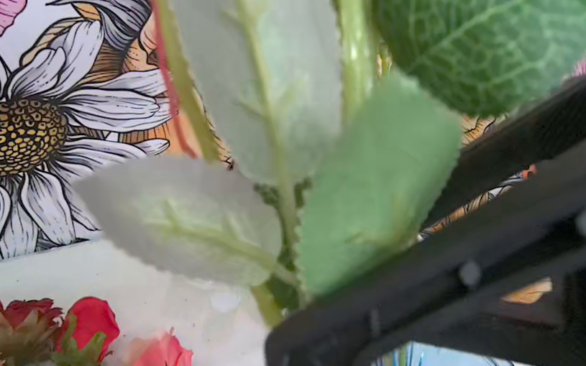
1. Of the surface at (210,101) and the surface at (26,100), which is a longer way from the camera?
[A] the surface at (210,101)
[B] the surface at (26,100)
B
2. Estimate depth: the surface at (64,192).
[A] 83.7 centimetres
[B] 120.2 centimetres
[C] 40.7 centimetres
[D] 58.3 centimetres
D
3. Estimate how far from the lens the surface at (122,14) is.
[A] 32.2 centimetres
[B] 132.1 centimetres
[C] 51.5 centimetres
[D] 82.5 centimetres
C
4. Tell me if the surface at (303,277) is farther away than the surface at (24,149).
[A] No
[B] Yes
A
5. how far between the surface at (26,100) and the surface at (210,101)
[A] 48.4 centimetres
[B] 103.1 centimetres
A
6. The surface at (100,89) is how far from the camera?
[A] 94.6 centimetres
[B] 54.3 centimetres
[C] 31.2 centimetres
B
